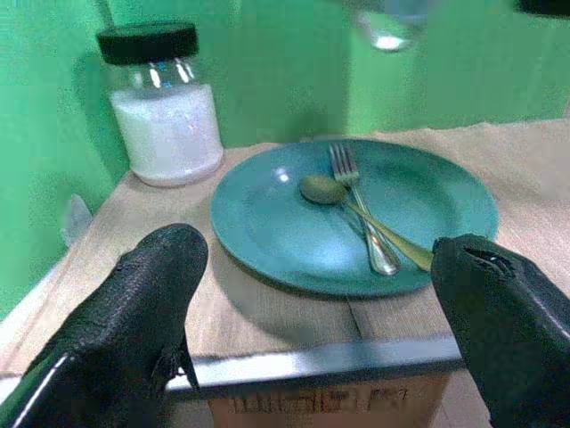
Operator: Distance of the spot at (236, 114) from the lens (metres)? A rough figure will do.
Robot: 0.45 m
Operator: Distance of the plate at (354, 220) from the lens (metres)? A rough figure will do.
Robot: 0.30 m
Operator: Distance of the spot at (165, 161) from the lens (metres)? A rough figure will do.
Robot: 0.37 m
Operator: Distance of the spot at (544, 130) from the lens (metres)? A rough figure will do.
Robot: 0.47 m
